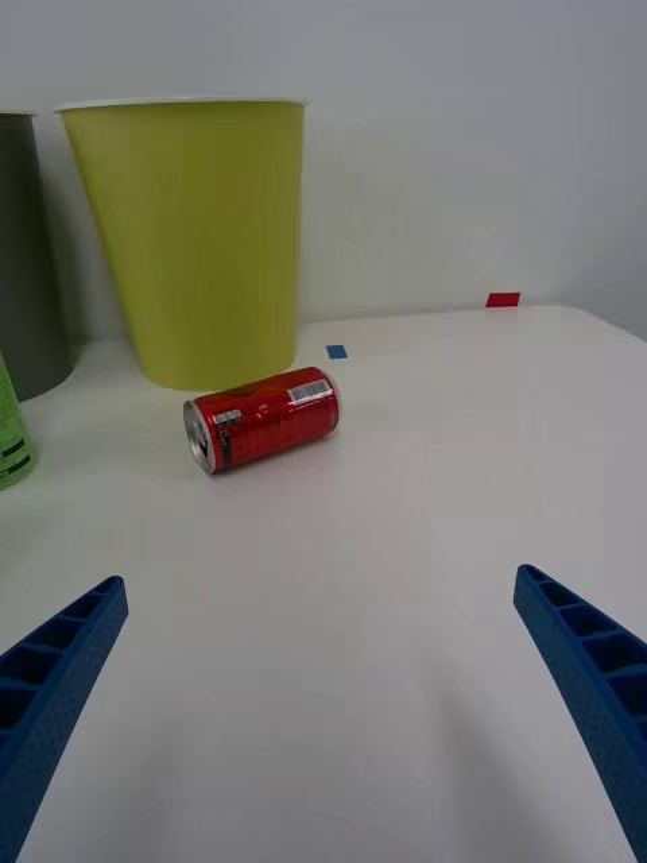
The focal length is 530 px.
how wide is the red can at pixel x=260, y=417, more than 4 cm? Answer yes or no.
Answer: yes
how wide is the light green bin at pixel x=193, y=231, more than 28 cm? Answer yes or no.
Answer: no
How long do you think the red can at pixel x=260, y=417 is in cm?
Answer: That's around 11.3 cm.
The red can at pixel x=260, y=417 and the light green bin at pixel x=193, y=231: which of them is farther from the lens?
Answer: I'd go with the light green bin.
